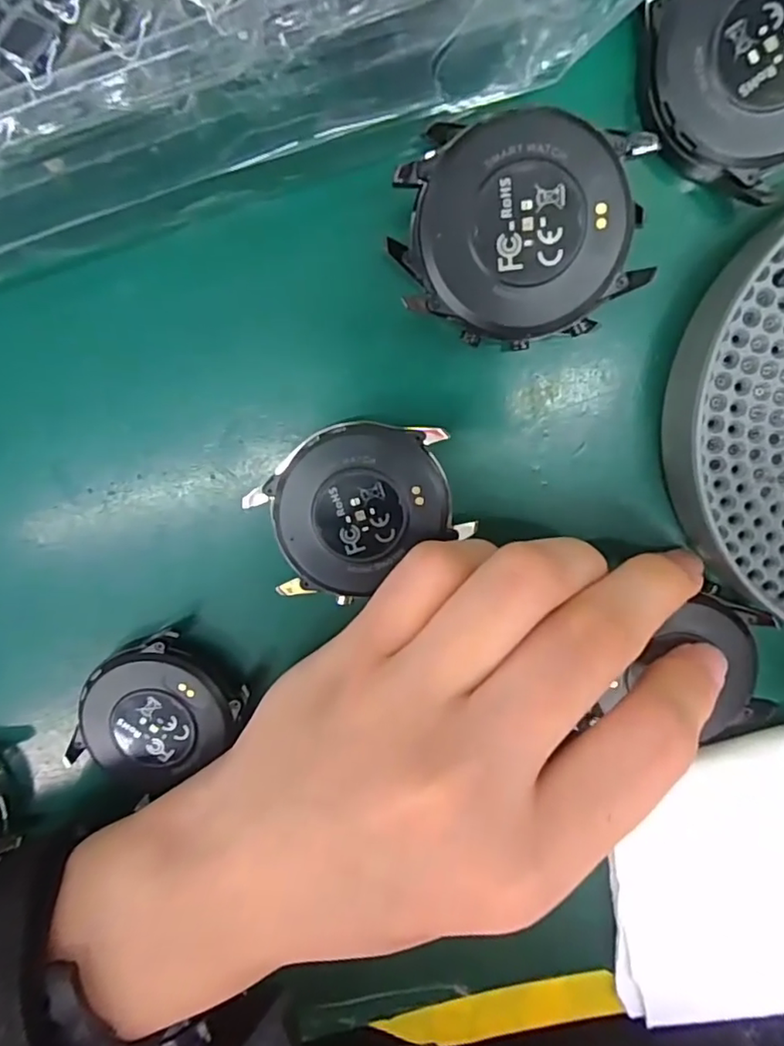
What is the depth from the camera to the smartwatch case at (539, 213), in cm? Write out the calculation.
Edges: (386, 239), (632, 237)
True size across the view ≈ 5.3 cm
Size in the image = √((632 - 386)² + (239 - 237)²) = 246 px
Focal length ≈ 590 px
Distance = focal length · true size / size in the image = 590 · 5.3 / 246 = 12.7 cm
